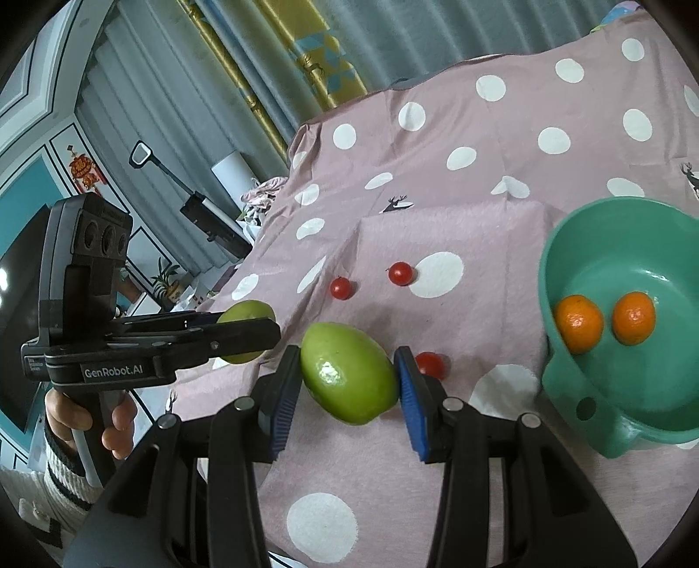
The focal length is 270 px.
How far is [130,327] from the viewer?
0.438 feet

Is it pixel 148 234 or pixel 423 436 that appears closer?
pixel 423 436

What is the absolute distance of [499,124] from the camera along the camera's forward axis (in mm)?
406

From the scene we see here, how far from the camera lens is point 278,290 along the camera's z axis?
0.45 m

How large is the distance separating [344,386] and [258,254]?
541 millimetres

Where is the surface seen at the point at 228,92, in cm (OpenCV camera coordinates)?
(-60.6, -95.1, 96.6)

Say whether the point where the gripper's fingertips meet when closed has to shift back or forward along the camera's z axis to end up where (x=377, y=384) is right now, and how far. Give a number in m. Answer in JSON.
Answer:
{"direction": "back", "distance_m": 0.035}

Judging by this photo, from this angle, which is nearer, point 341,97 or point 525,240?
point 525,240

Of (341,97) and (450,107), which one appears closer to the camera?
(450,107)

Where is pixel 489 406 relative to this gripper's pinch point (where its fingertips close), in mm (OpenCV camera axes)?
(94, 48, 25)

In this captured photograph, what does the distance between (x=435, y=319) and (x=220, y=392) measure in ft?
0.97

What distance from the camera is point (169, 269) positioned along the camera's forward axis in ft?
6.69

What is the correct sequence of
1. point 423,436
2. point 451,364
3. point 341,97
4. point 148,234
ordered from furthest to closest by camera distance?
point 148,234 → point 341,97 → point 451,364 → point 423,436

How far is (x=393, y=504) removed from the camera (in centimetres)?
14.1

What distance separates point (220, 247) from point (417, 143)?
1802mm

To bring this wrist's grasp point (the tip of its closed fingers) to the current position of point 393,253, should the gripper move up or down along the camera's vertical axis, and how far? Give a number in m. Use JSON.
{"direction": "up", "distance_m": 0.081}

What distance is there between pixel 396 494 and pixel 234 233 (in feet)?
5.05

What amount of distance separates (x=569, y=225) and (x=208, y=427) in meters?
0.26

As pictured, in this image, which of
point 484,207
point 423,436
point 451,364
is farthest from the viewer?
point 484,207

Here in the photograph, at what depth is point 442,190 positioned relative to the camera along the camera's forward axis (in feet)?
1.40

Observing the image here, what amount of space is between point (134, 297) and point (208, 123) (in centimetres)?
149.5

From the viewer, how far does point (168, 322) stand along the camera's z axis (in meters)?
0.16

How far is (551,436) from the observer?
2.08 inches

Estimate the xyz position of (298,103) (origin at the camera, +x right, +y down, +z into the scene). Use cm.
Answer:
(-21.9, -75.4, 91.2)

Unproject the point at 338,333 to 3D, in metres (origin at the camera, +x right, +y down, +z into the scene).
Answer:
(-0.005, 0.019, 0.108)

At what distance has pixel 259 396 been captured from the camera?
84 mm

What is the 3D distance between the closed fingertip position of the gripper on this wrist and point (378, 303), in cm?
19.1
